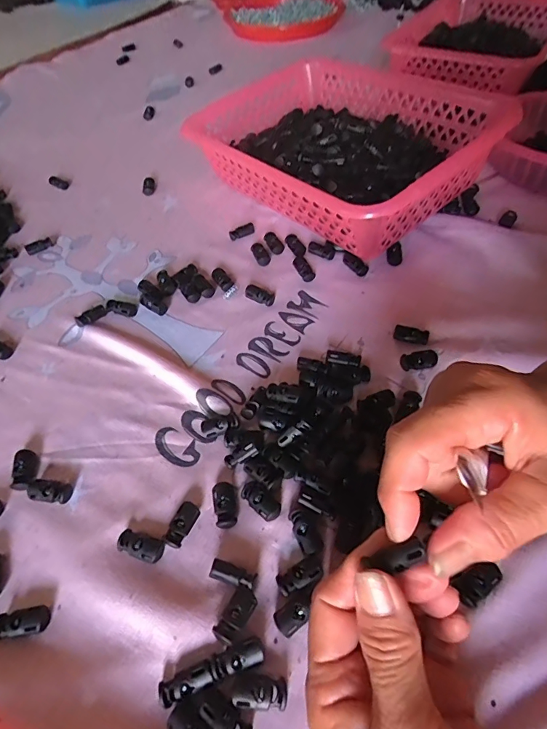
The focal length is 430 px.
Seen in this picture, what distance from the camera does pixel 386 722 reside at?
0.505 feet

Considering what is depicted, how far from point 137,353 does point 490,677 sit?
1.048 ft

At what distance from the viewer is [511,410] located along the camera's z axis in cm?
17.6

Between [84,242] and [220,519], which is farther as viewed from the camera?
[84,242]

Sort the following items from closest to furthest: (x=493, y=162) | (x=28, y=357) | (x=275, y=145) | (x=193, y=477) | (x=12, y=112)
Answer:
(x=193, y=477) → (x=28, y=357) → (x=275, y=145) → (x=493, y=162) → (x=12, y=112)

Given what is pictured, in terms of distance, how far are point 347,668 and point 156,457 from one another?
18.4 centimetres

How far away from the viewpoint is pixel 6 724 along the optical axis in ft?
0.681

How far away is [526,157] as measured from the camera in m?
0.445

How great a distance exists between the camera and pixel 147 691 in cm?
22.3

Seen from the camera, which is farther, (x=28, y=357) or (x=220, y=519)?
(x=28, y=357)

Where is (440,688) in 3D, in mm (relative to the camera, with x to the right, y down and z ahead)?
(76, 148, 197)

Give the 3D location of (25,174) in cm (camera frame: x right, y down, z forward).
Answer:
(-32.3, -24.7, 56.7)

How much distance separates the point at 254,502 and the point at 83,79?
0.826 meters

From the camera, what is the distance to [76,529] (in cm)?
28.0

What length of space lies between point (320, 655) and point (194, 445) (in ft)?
0.536

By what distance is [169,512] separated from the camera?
28.3 cm

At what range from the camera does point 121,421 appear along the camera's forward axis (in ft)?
1.085

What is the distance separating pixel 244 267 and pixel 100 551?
28.0 centimetres

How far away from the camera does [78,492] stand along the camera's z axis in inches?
11.67

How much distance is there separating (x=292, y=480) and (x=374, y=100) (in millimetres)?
441

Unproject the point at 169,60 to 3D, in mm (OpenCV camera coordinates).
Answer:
(-189, -553, 792)

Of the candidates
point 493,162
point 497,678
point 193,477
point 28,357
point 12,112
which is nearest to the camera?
point 497,678

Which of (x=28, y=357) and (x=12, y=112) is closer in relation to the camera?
(x=28, y=357)
